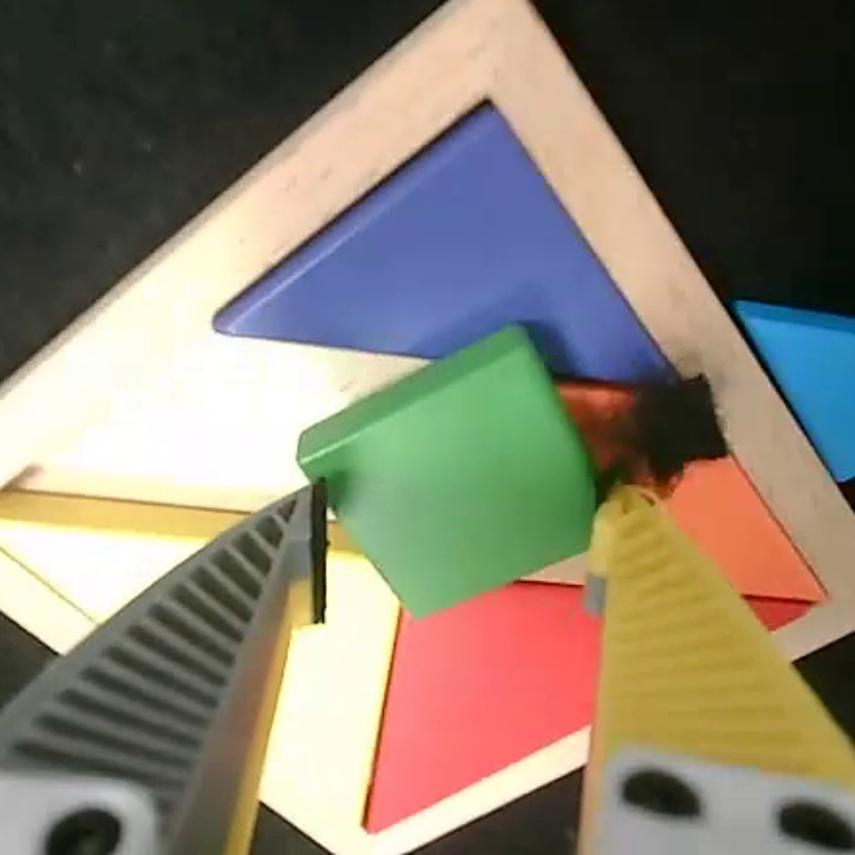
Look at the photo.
Prompt: Please tell me whether the green square or the red triangle at pixel [475, 709] is farther from the camera.
Response: red triangle

Prompt: How wide does the green square measure, in centimetres? No need to be exact.
Response: 3

Prompt: Find the distance between the square wooden tray and the camera. I need it in centimetres. No need to be exact.
Response: 12

Prompt: Give me the depth of the dark blue triangle at pixel [450, 257]. I need it in centimetres. No need to be exact.
Response: 11

